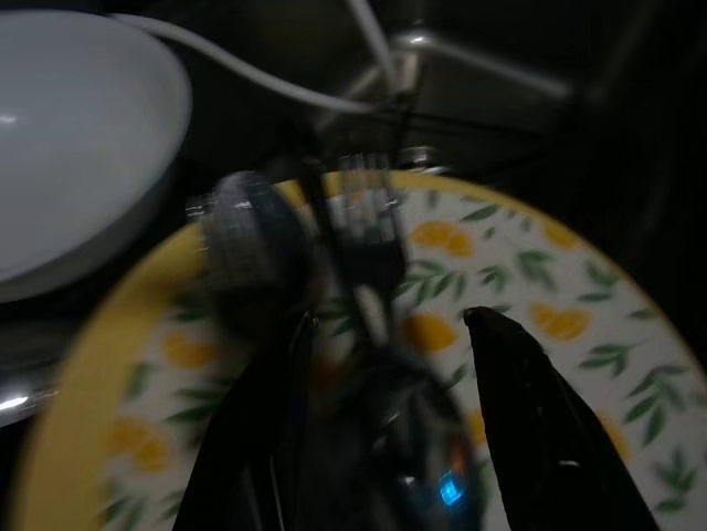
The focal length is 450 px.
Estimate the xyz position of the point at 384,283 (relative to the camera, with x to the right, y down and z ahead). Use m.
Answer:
(0.008, 0.005, 0.126)

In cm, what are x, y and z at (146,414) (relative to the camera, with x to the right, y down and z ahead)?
(-6.5, 4.6, 13.8)

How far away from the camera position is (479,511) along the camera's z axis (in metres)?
0.098

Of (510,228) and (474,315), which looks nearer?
(474,315)

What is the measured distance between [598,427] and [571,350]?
95 mm

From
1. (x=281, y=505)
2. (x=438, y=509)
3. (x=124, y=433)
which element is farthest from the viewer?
(x=124, y=433)

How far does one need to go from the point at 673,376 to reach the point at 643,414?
0.73 inches

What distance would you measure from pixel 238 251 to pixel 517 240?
105 millimetres

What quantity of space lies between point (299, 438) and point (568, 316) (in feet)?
0.415

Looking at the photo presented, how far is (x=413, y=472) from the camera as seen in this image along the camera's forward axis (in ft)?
0.313

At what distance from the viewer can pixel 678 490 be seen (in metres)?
0.133

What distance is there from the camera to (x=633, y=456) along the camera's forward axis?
0.457ft

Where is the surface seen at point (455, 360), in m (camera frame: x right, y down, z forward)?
(0.031, 0.030, 0.145)

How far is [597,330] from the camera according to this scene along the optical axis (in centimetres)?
16.2

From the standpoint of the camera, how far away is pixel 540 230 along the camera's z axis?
18.2 cm

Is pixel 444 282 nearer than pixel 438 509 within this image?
No

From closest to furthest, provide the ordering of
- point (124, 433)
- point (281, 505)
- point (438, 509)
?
point (281, 505)
point (438, 509)
point (124, 433)

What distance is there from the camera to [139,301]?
0.510 feet

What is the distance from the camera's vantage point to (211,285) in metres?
0.128

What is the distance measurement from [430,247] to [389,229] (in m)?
0.053

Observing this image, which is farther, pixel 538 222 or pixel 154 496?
pixel 538 222

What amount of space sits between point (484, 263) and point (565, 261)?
43 mm

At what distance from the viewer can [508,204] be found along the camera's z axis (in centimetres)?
19.3
